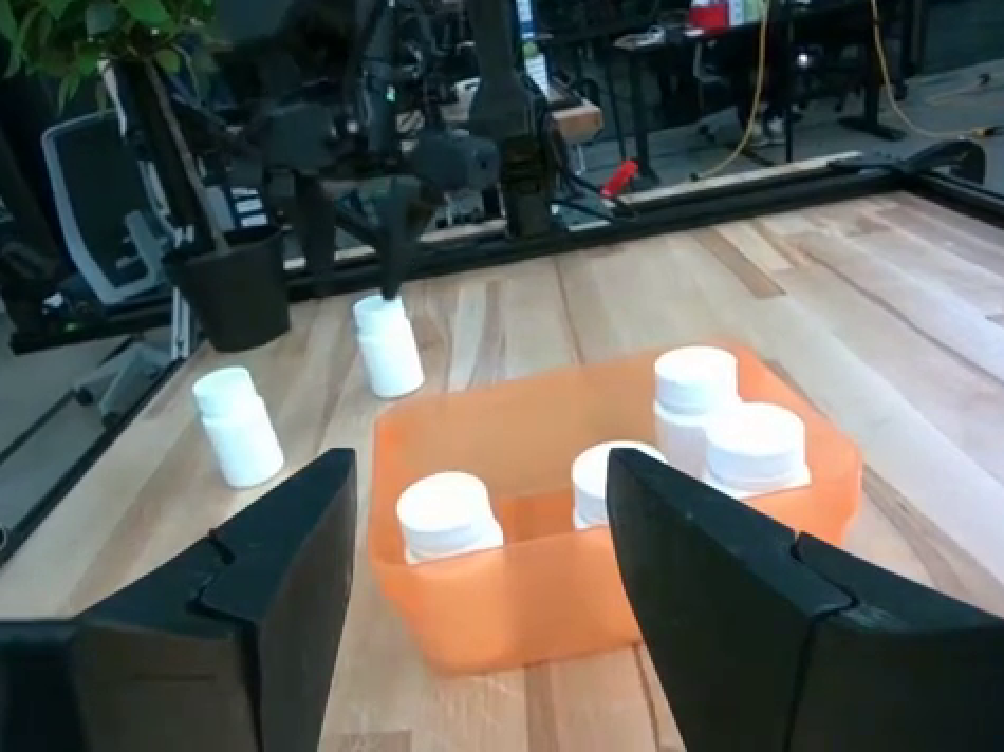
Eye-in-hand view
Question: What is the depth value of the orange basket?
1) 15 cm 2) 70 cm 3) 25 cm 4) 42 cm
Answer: 3

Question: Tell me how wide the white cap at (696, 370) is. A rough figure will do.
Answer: 3 cm

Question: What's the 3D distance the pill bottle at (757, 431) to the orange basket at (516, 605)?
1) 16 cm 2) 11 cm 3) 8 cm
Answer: 2

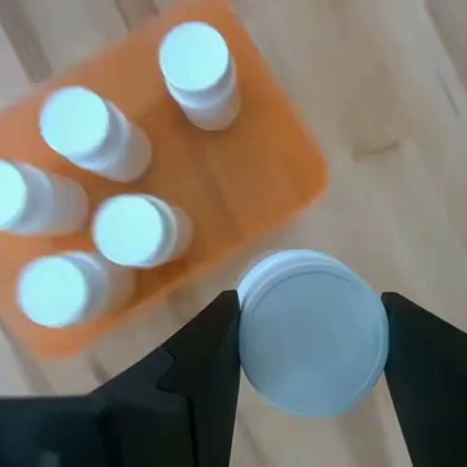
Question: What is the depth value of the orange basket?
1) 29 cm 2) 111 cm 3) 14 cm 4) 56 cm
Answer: 1

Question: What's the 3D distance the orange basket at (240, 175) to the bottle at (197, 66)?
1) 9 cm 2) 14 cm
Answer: 1

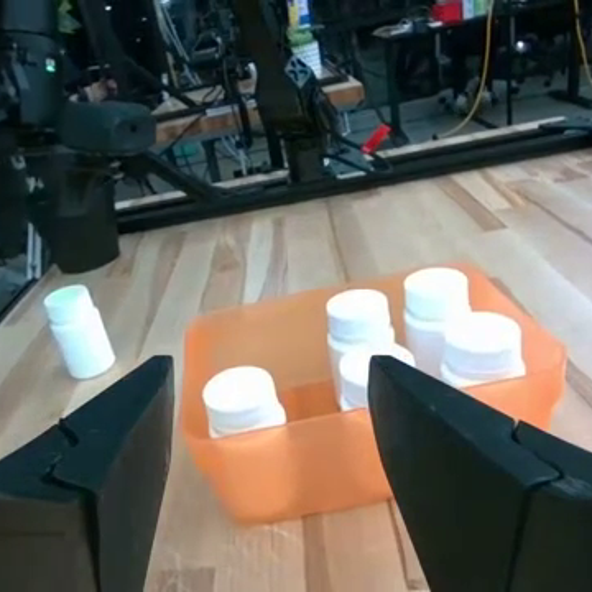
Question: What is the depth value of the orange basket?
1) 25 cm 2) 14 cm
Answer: 1

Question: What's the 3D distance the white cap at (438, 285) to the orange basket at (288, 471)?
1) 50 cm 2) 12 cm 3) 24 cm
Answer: 2

